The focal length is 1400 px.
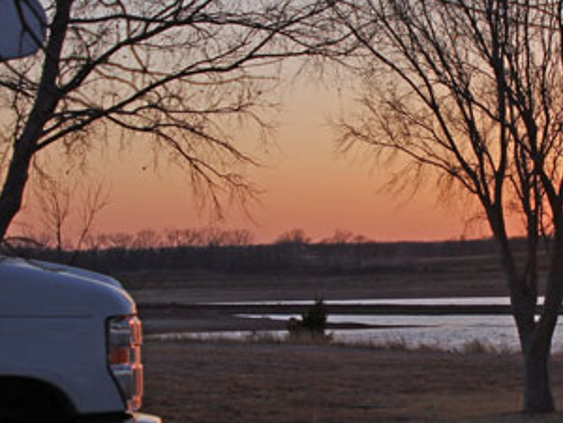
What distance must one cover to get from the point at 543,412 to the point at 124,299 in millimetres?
14042

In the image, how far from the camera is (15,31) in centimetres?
780

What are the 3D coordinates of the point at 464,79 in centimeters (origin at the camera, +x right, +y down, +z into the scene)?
(253, -182, 1926)

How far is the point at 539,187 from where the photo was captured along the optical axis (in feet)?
64.7

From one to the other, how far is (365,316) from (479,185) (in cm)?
5115

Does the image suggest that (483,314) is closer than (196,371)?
No

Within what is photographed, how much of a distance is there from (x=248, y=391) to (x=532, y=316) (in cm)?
451

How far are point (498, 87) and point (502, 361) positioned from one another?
13724 mm

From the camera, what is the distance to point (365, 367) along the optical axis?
28.8 meters

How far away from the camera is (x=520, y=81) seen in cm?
1895

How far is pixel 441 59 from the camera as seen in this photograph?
19197mm

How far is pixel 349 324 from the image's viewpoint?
62.8 m

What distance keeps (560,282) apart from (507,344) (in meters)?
23.4

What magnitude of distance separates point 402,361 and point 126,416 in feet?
79.1

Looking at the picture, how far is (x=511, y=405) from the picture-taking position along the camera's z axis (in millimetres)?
22323

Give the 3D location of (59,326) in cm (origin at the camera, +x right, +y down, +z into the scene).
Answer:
(-107, 56, 700)

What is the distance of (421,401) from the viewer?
74.3ft

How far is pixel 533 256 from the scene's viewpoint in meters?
20.5

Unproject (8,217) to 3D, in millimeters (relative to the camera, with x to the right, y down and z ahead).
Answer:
(-2254, 48, 12096)
